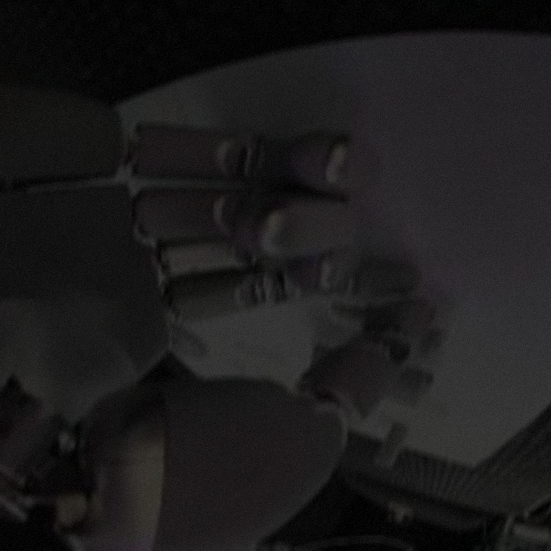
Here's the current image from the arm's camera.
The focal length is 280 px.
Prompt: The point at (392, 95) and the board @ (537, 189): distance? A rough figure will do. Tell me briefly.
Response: About 5 cm.

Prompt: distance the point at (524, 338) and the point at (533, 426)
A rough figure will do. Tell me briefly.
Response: I get 11 cm.

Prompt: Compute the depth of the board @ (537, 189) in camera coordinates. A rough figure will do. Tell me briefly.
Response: 8 cm or so.

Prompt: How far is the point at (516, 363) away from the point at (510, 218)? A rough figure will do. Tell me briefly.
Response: The distance is about 9 cm.

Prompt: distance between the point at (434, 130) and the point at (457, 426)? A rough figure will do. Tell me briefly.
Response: Around 23 cm, point to point.

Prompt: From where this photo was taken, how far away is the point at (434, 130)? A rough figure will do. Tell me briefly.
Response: The point at (434, 130) sits about 8 cm away.

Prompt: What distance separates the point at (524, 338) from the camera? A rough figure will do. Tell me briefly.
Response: Looks like 11 cm.

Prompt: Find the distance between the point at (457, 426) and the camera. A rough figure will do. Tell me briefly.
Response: 20 cm or so.

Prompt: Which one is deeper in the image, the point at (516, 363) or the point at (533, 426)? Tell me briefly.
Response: My answer is the point at (533, 426).

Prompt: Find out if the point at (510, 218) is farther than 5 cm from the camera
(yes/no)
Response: Yes.

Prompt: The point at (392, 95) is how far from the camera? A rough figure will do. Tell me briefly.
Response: Roughly 8 cm.

